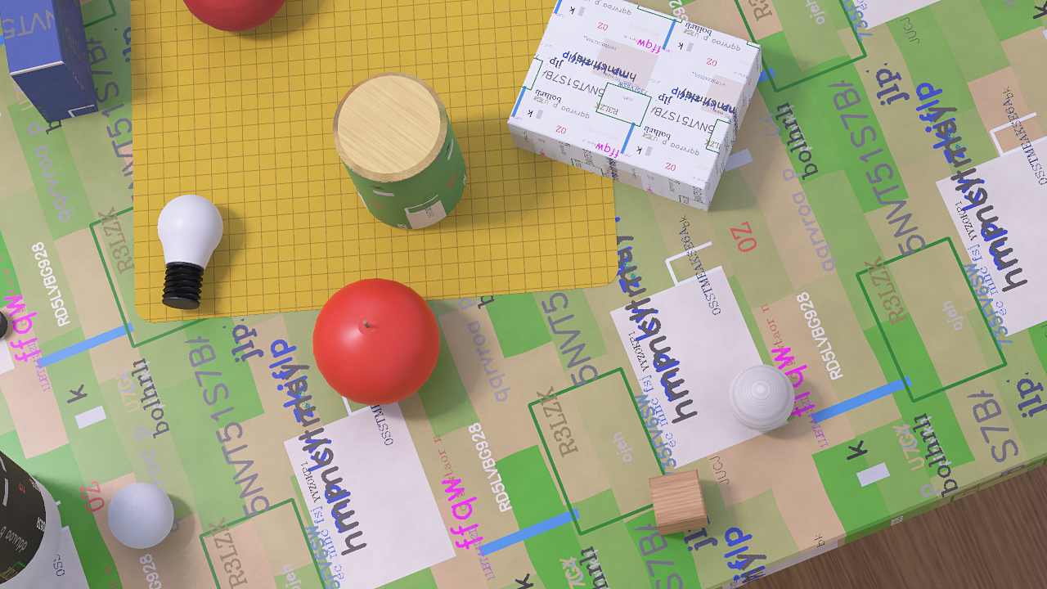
line length the block at pixel (678, 502) to the ball at pixel (761, 397) - 0.09 m
measured depth of the box at pixel (636, 97) - 1.85 m
Euclidean pixel (610, 139)–the box at pixel (636, 97) - 0.03 m
the ball at pixel (761, 397) range from camera - 1.80 m
range pixel (614, 25) to pixel (424, 162) - 0.17 m
pixel (208, 13) camera range - 1.90 m
pixel (622, 361) distance from viewpoint - 1.86 m
pixel (610, 139) camera depth - 1.85 m
